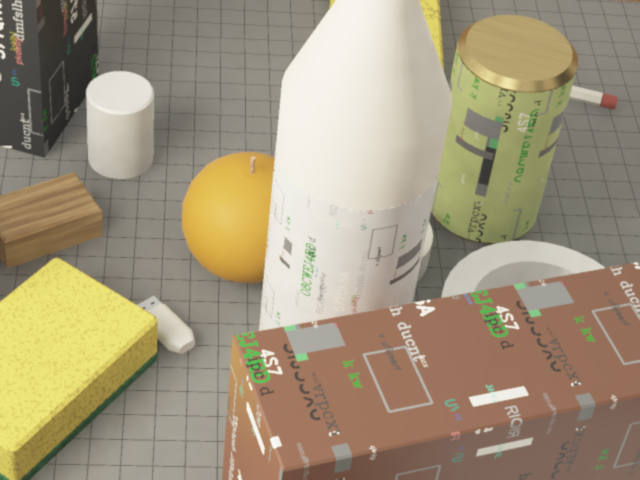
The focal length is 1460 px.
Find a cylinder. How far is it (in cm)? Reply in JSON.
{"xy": [120, 124], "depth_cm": 83.3}
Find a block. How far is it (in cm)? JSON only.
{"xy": [47, 219], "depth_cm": 80.3}
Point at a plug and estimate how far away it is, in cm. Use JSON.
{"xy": [169, 327], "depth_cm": 77.2}
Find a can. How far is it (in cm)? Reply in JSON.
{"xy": [502, 126], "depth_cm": 78.6}
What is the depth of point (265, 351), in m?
0.504
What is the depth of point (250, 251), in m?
0.771
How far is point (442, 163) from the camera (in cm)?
83.3
